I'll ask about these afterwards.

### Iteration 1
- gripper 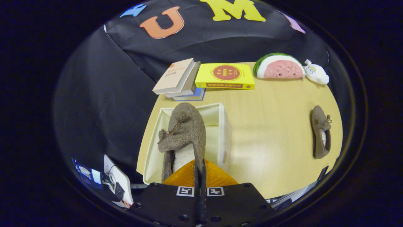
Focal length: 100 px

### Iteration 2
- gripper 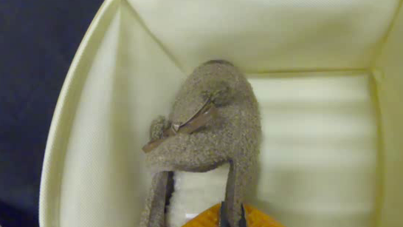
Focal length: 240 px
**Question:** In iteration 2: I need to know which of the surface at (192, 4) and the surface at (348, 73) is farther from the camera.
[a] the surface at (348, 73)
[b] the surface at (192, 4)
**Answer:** a

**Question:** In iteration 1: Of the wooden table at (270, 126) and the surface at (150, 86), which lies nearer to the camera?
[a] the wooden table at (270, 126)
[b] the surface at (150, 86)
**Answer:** a

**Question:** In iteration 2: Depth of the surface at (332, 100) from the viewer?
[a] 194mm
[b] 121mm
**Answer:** a

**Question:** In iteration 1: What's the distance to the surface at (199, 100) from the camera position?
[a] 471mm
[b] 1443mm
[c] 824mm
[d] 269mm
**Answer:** a

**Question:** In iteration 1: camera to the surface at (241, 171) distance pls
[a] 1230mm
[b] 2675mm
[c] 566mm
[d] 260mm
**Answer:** d

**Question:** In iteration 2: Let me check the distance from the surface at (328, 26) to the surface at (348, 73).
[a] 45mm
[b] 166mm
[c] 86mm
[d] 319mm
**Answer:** c

